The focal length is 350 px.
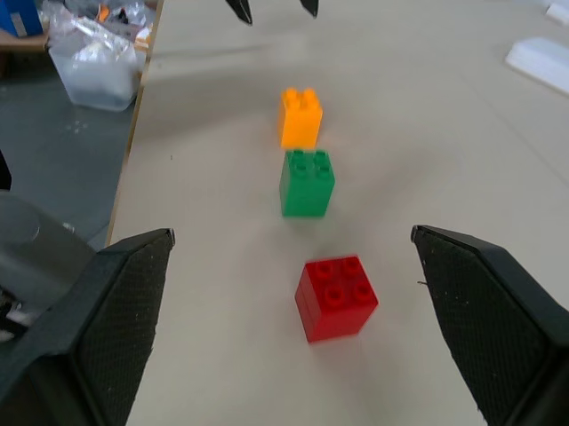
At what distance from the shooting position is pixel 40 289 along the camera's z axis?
0.39 metres

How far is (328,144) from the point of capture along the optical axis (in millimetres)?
316

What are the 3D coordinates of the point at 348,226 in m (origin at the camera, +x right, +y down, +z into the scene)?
(0.050, 0.011, 0.254)

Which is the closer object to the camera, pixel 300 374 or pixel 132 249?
pixel 132 249

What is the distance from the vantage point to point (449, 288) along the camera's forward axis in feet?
0.27

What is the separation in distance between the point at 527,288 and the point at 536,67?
0.56 m

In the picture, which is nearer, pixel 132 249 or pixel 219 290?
pixel 132 249

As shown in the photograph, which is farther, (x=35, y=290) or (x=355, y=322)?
(x=35, y=290)

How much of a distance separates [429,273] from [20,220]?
16.50 inches

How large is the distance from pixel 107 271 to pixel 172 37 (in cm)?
43.4

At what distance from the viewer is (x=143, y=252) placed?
3.14 inches

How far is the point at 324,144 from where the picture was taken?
0.32 m

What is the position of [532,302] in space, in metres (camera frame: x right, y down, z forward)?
(0.045, 0.016, 0.062)

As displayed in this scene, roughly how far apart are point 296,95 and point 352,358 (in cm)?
21.0

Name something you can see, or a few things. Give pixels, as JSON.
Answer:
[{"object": "clear plastic bag", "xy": [92, 62]}]

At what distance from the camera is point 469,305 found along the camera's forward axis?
75 mm

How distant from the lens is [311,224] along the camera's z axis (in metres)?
0.25

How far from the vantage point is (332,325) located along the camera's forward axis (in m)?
0.18
